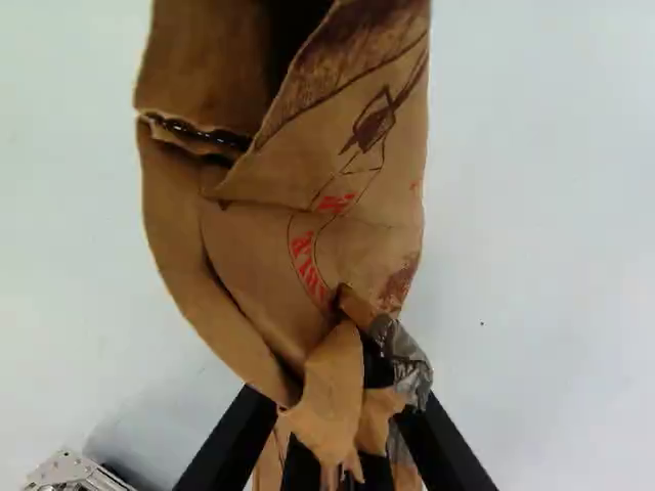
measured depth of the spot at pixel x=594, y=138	16.0 in
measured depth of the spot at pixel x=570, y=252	16.9 in
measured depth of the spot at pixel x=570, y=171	16.2 in
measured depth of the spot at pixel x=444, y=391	17.9 in
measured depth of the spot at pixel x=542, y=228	16.6 in
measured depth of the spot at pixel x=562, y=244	16.8 in
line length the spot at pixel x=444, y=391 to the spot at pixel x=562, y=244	13.4 in
